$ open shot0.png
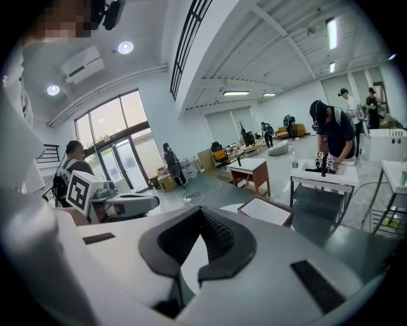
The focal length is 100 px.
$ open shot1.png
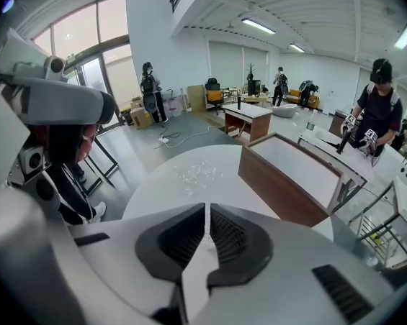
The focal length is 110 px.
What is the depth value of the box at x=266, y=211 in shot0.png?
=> about 1.1 feet
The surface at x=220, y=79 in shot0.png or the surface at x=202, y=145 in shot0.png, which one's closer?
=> the surface at x=220, y=79 in shot0.png
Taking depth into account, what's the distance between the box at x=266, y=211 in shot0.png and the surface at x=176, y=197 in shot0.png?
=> about 8.1 feet
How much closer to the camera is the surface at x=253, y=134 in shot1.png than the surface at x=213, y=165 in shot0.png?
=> 9.8 feet
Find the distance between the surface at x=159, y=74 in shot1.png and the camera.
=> about 8.4 feet
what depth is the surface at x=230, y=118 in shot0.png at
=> about 16.1 feet
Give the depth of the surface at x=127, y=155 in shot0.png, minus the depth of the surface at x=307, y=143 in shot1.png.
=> 9.1 feet
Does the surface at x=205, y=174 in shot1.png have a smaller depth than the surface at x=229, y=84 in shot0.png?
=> yes
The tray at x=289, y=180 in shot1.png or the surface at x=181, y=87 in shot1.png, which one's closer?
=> the tray at x=289, y=180 in shot1.png
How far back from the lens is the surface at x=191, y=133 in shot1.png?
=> about 6.8 feet
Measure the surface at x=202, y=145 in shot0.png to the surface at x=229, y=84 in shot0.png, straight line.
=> about 8.5 feet
